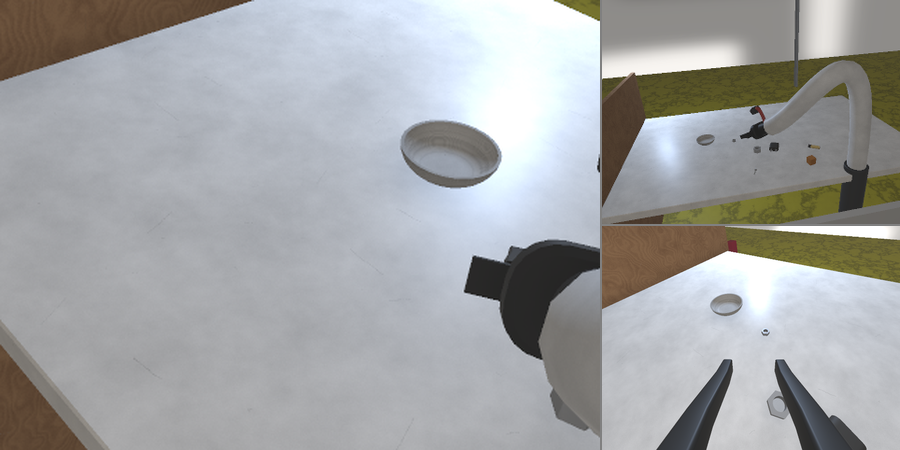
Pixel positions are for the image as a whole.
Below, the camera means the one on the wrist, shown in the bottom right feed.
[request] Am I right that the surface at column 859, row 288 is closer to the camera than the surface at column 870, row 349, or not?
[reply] No.
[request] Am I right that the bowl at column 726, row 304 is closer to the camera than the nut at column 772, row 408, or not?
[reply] No.
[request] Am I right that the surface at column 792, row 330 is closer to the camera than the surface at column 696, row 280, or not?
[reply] Yes.
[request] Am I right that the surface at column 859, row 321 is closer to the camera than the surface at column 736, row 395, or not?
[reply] No.
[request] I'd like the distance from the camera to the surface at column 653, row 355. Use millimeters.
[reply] 246 millimetres.
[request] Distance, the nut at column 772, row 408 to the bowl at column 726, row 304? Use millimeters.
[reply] 284 millimetres.
